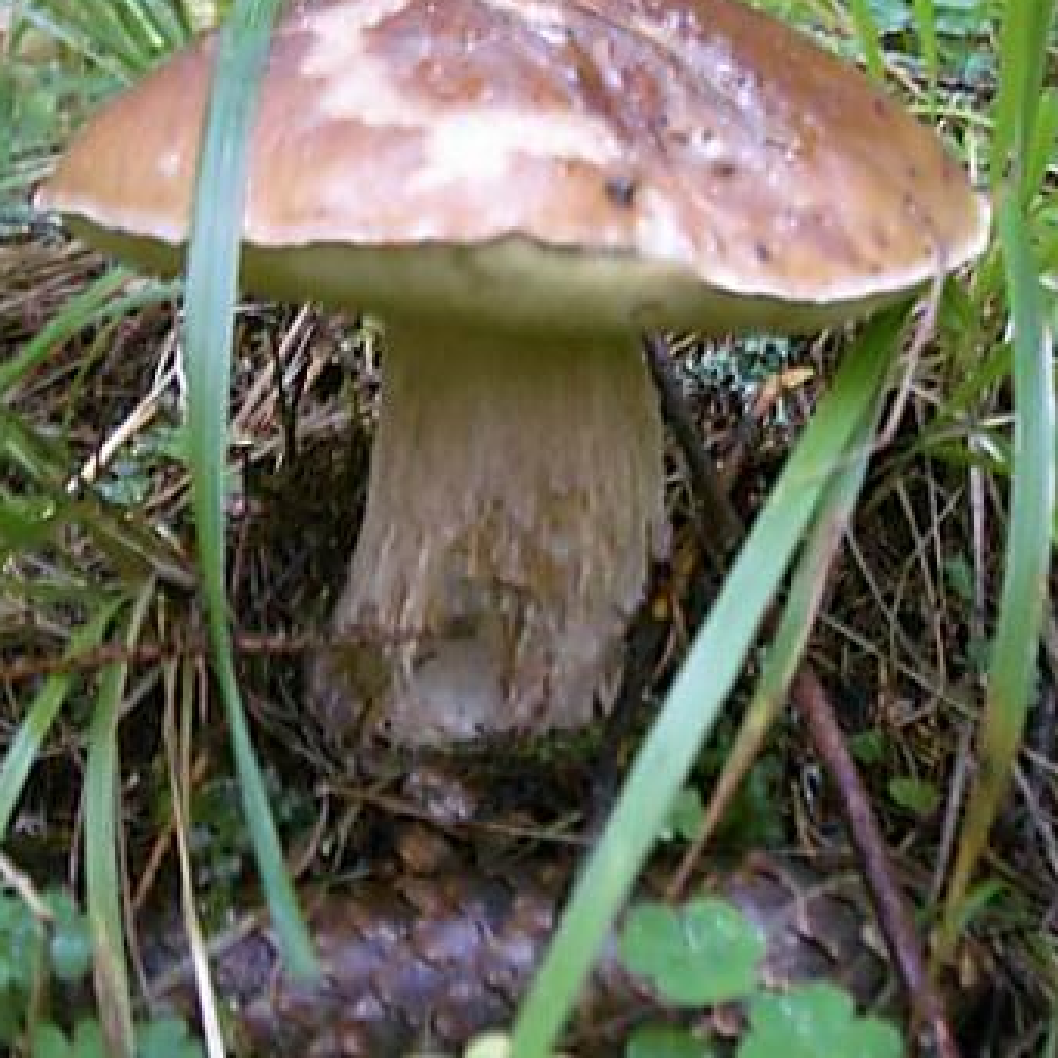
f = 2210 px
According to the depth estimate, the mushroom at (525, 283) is 12.8in from the camera.
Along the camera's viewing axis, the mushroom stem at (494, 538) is 15.8in out.
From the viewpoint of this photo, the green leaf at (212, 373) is 13.3in away.
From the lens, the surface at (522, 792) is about 15.8in away.
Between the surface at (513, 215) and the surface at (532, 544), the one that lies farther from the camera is the surface at (532, 544).
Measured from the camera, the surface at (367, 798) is 15.5in away.
